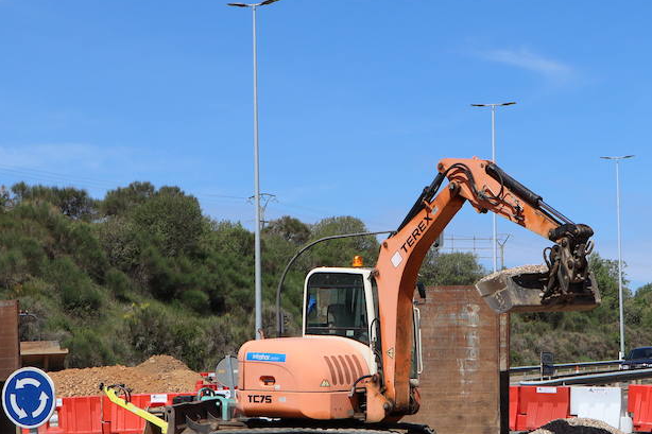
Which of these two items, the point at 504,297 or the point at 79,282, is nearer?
the point at 504,297

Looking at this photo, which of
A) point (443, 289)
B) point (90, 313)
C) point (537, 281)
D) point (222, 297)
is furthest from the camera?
point (222, 297)

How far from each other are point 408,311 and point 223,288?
171ft

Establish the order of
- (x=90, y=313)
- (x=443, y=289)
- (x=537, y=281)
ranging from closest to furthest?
(x=537, y=281), (x=443, y=289), (x=90, y=313)

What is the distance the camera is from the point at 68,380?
34429mm

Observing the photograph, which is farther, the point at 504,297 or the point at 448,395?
the point at 448,395

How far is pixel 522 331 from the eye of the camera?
76510 mm

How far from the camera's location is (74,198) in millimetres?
80343

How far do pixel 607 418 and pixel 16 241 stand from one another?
1482 inches

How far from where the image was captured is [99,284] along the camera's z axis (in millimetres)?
61045

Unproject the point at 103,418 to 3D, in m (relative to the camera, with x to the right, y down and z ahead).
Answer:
(-4.03, 3.66, 24.51)

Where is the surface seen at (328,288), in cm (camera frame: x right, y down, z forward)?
(3, 87, 1641)

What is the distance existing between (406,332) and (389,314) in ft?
1.01

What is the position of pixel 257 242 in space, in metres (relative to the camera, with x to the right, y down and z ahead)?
(-1.93, 0.73, 38.36)

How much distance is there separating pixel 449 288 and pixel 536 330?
194ft

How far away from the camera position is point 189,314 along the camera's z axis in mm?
62344

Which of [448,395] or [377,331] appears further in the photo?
[448,395]

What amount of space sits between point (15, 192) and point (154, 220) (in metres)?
10.7

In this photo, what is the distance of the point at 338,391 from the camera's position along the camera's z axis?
50.2 ft

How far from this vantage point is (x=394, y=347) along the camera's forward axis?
15638mm

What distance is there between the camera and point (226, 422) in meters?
15.9

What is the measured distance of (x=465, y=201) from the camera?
15.5 metres

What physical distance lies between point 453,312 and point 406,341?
19.6 feet
